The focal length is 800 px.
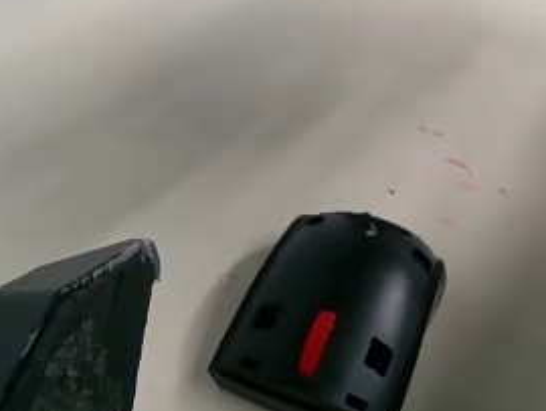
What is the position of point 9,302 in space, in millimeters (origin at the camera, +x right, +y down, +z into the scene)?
(-24, 9, 77)

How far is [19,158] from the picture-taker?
1.152 ft

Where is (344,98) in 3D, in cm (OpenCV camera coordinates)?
(4.0, -5.8, 43.0)

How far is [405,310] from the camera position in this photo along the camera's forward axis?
261 mm

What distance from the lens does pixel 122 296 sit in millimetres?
94

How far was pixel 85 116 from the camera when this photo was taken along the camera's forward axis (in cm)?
38.7

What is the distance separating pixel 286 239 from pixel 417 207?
0.302ft

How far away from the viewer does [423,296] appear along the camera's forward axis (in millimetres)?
271

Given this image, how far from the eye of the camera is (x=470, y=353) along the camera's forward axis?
27.9cm

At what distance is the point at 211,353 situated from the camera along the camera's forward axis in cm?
27.2

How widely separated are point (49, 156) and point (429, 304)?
180 mm

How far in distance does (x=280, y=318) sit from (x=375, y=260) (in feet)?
0.133

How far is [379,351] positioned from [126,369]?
160 mm

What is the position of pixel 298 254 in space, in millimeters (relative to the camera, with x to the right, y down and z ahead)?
(9, 16, 271)

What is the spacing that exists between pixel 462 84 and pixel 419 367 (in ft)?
0.770

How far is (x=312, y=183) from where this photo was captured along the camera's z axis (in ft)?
1.177

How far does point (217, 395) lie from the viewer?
10.12 inches
